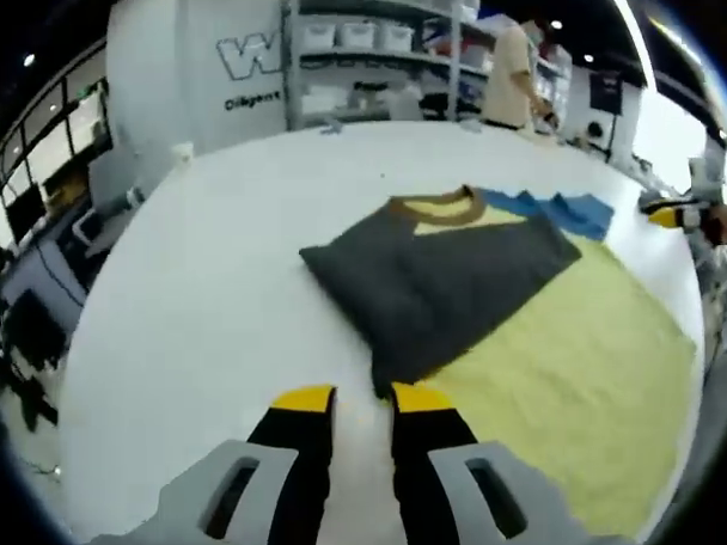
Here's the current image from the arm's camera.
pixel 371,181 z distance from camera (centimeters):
37.5
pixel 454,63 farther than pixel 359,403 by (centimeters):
156.7
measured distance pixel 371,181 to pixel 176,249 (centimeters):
29.5
